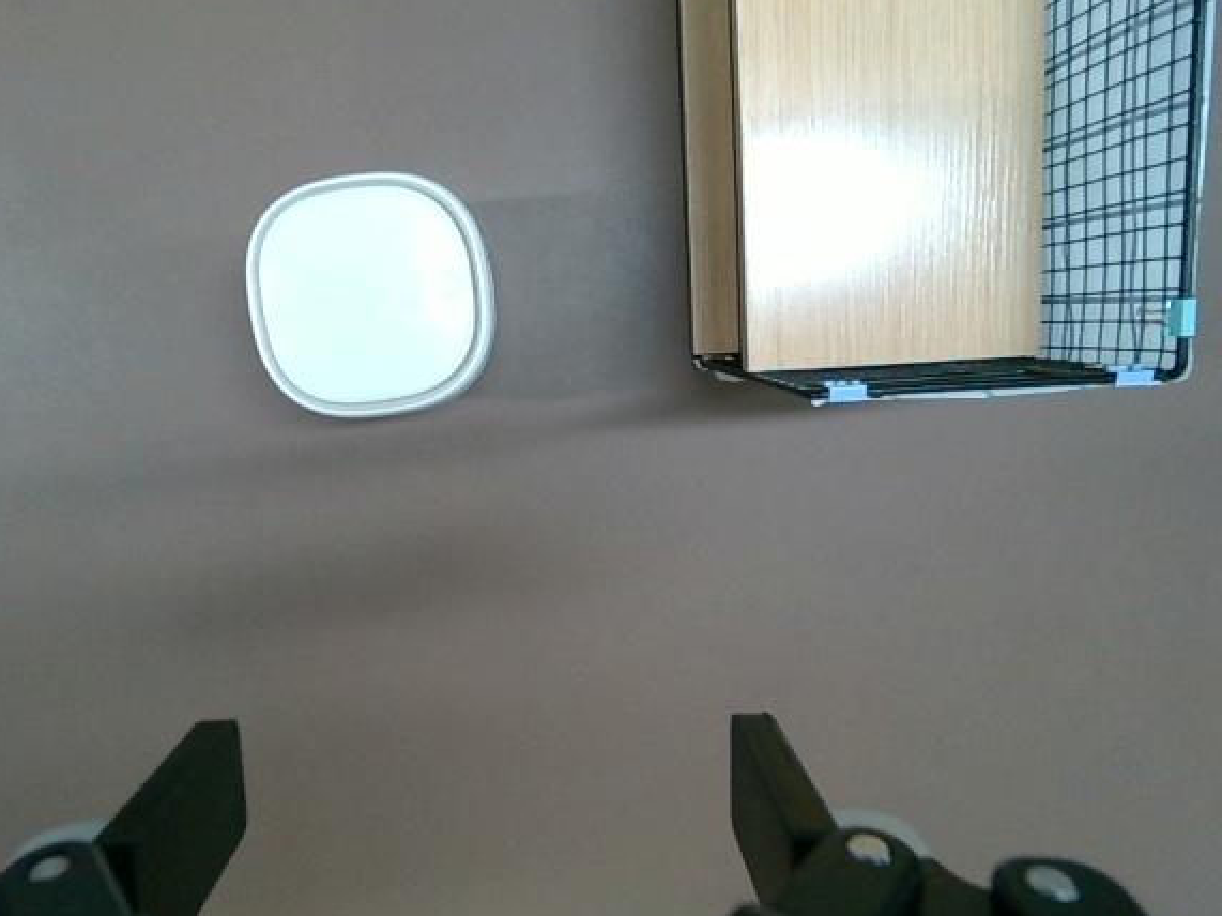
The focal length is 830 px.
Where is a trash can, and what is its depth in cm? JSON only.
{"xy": [371, 296], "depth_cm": 44.5}
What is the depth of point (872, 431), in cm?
59.3
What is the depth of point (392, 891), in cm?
63.8
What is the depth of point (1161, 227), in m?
0.344
